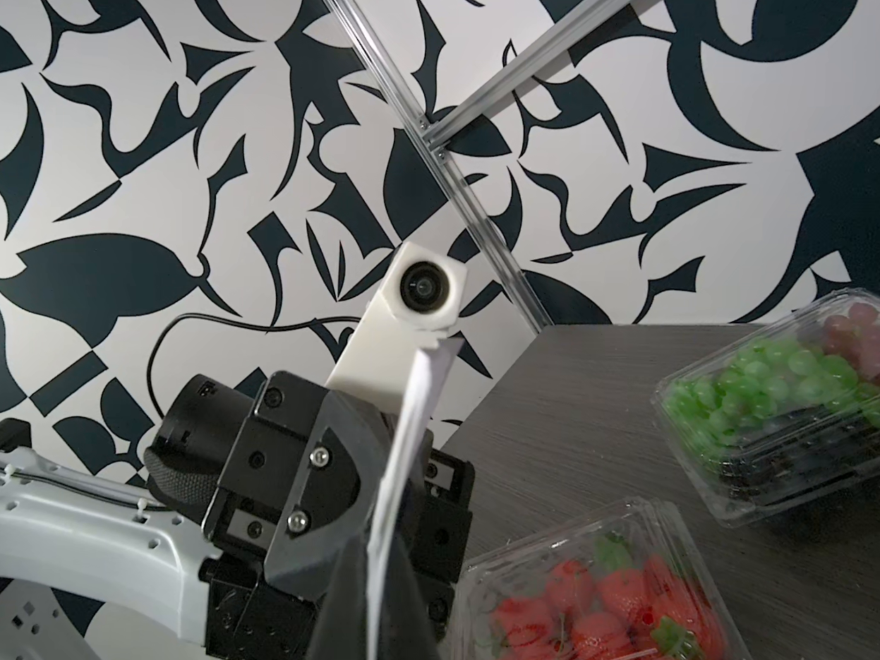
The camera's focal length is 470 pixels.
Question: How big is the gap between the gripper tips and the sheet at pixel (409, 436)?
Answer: 2.9 cm

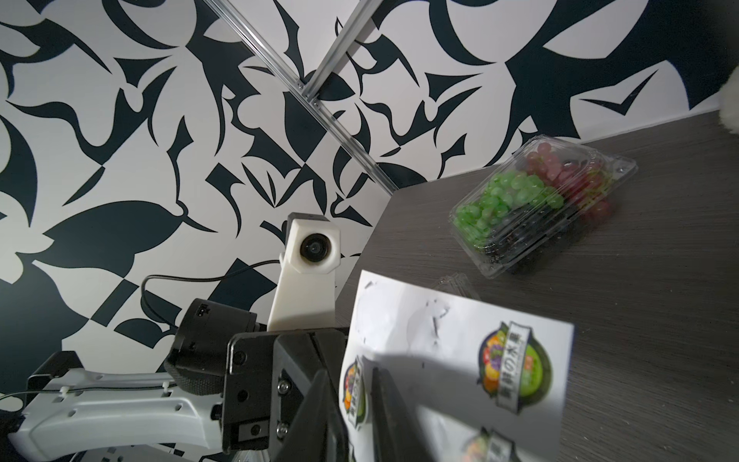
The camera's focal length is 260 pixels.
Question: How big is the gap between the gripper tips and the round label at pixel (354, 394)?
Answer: 0.7 cm

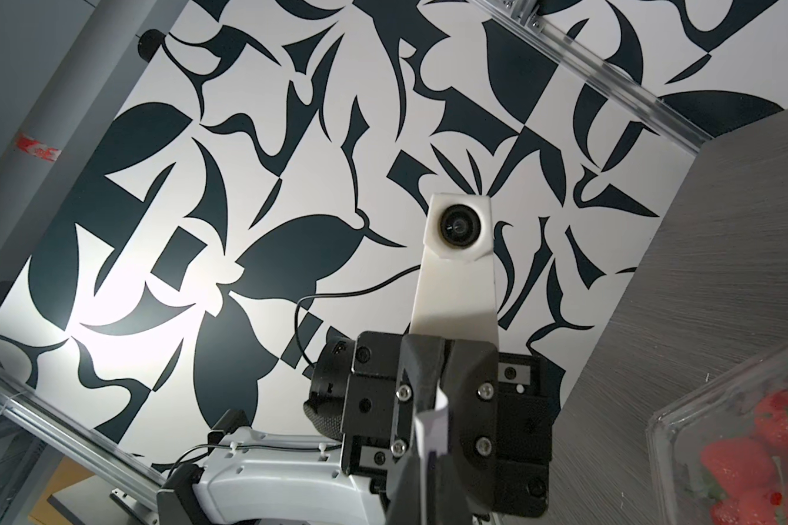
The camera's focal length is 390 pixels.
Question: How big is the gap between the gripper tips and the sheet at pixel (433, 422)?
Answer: 1.1 cm

